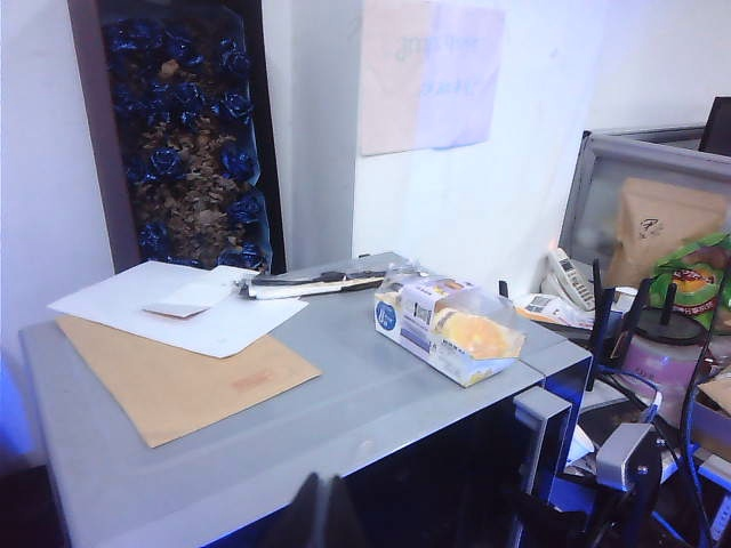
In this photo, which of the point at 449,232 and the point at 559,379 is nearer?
the point at 559,379

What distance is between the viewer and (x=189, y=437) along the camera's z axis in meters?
0.360

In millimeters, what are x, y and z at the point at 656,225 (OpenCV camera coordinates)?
(580, -103, 1077)

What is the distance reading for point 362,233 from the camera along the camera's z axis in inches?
32.66

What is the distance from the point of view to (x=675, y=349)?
90.1cm

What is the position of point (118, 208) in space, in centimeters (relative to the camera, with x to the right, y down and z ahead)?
(-33.2, -8.7, 67.4)

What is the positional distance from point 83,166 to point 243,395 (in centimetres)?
50.1

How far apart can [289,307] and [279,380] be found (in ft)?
0.420

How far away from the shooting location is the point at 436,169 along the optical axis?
2.894ft

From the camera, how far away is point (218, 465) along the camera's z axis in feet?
1.117

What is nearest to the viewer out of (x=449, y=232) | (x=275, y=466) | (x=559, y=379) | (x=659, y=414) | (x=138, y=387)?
(x=275, y=466)

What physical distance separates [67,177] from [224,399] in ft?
1.625

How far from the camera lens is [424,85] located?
799 mm

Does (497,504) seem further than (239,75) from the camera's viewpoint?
No

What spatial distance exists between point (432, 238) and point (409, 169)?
14.9 cm

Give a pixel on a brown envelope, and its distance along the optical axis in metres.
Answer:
[189, 383], 0.415 metres

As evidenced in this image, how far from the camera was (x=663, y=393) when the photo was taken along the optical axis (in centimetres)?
85.2

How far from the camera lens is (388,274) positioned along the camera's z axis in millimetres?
512
